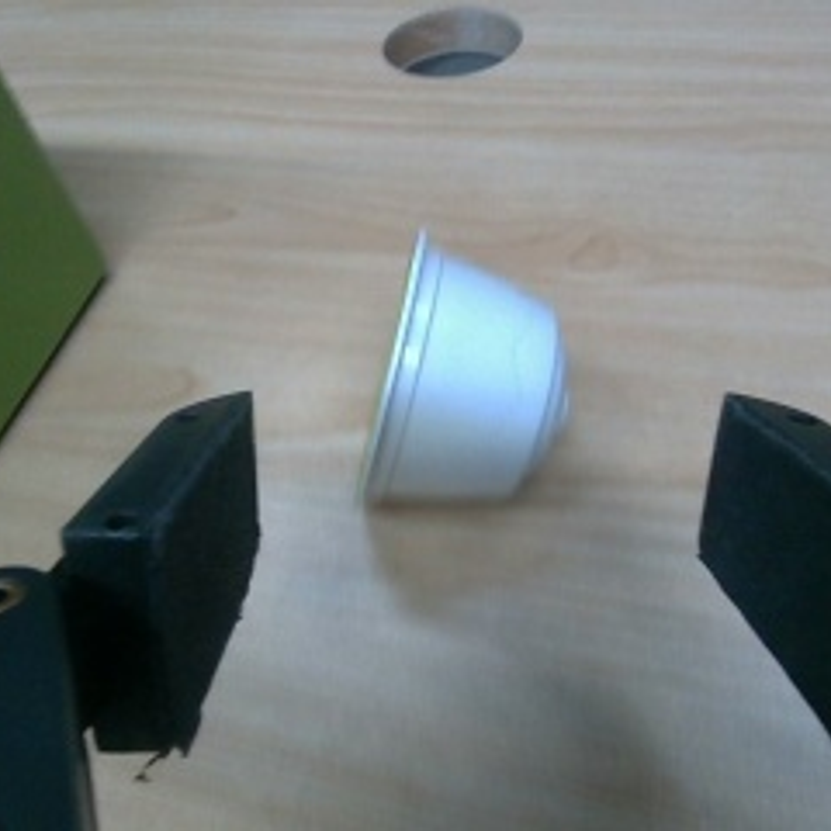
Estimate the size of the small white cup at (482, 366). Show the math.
Real size ≈ 4.0 cm
Edges: (450, 499), (503, 280)
Apparent size = sqrt((503 - 450)^2 + (499 - 280)^2) = 225 px
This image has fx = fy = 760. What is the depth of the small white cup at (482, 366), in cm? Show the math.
Distance from the camera = focal length * real size / apparent size = 760 * 4.0 / 225 = 13.5 cm
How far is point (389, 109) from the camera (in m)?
0.246
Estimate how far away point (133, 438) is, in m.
0.174
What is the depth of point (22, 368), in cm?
18.1
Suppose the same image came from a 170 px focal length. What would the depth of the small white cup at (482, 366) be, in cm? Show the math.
Distance from the camera = focal length * real size / apparent size = 170 * 4.0 / 225 = 3.0 cm
